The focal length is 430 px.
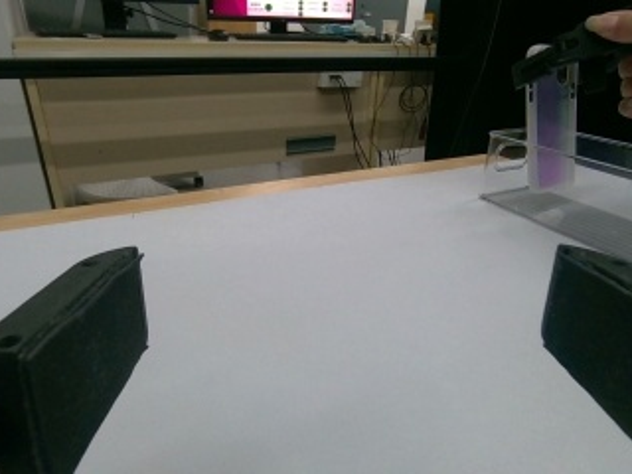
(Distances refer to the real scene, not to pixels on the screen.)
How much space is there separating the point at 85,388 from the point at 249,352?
178 mm

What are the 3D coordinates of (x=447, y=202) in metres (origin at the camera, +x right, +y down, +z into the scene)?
(0.142, -0.038, 0.473)

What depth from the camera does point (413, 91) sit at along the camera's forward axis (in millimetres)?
1749

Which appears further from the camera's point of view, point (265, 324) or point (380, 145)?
point (380, 145)

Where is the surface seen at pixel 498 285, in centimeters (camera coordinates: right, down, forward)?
(13.4, 3.6, 32.1)

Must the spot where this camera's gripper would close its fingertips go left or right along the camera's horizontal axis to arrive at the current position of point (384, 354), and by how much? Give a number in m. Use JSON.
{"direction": "right", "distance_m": 0.034}

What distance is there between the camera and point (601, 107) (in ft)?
3.809

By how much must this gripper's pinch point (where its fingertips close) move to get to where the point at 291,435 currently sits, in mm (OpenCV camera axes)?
(-16, 83, 80)

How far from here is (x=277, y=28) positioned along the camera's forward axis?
1.819 metres

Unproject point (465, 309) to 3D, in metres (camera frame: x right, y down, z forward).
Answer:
(0.100, 0.048, 0.291)

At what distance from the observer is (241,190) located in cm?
54.4

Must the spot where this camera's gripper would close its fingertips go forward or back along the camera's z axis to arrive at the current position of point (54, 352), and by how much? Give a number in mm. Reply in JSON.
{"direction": "back", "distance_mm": 53}

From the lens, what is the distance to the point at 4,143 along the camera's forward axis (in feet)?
3.834

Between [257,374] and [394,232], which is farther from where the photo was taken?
[394,232]

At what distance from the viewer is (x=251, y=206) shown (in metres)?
0.444

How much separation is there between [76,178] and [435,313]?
53.47 inches

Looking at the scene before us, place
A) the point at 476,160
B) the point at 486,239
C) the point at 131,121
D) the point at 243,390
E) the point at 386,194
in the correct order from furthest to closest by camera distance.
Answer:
the point at 131,121 > the point at 476,160 > the point at 386,194 > the point at 486,239 > the point at 243,390

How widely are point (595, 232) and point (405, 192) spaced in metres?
0.188

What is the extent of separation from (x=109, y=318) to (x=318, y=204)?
15.13 inches

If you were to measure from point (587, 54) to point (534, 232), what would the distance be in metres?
0.158

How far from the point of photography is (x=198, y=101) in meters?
1.394

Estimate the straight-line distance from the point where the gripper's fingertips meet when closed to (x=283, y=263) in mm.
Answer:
227

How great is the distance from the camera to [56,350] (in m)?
0.061

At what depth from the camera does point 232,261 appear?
1.106 ft

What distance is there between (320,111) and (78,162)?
33.68 inches

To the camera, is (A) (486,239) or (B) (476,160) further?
(B) (476,160)

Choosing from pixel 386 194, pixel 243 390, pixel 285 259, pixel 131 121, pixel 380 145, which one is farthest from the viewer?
pixel 380 145
